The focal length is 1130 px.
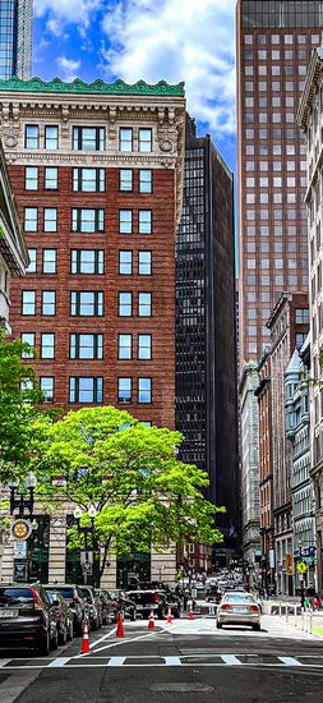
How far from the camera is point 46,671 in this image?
21265mm

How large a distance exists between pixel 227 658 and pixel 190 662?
1.32 m

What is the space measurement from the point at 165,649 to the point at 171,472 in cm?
2951

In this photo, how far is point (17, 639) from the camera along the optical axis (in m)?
25.0

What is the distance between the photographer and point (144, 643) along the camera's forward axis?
30.7 m

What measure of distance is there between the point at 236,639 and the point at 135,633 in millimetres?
5847

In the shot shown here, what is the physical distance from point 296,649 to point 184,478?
29.5 meters

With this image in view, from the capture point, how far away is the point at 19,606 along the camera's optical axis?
83.3 feet

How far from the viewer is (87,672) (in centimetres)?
2079

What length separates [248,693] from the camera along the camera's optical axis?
17.1 metres

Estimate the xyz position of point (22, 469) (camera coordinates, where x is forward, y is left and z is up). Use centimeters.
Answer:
(3687, 452, -383)

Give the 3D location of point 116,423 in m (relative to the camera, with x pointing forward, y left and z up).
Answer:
(56.86, 2.24, -3.62)

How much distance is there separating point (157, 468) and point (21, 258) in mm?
18123

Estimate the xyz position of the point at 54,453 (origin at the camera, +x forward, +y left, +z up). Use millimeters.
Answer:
(54090, 5111, -4836)

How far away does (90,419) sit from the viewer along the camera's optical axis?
56.7m

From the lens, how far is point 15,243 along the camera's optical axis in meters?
66.5

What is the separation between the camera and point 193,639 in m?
32.9
